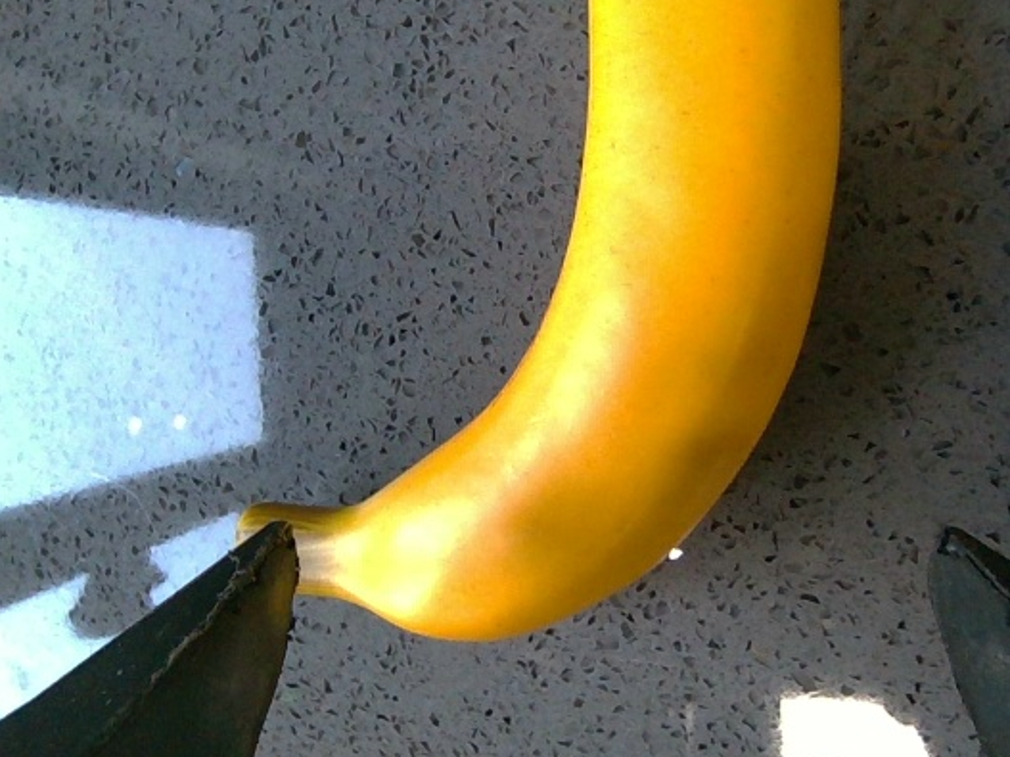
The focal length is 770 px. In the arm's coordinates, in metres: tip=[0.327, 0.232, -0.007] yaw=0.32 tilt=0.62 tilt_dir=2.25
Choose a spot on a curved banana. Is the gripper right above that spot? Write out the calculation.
Curved banana: at (637, 405)
Where the gripper would land: (620, 538)
Error right in the picture ≈ 0.003 m
Error up in the picture ≈ 0.019 m
Picture right, in the arm's axes = (cos(yaw), sin(yaw)) = (cos(0.32), sin(0.32)) = (0.949, 0.315)
Picture up, in the arm's axes = (-sin(yaw), cos(yaw)) = (-0.315, 0.949)
Move = error right × picture right + error up × picture up = 0.003 × (0.949, 0.315) + 0.019 × (-0.315, 0.949) = (-0.003, 0.019) m
Goal = tip + move = (0.327, 0.232) + (-0.003, 0.019) = (0.324, 0.251) m
Distance to move = √((-0.003)² + 0.019²) = 0.019 m
Lined up (within 0.02 m)? 0.019 < 0.02, so yes
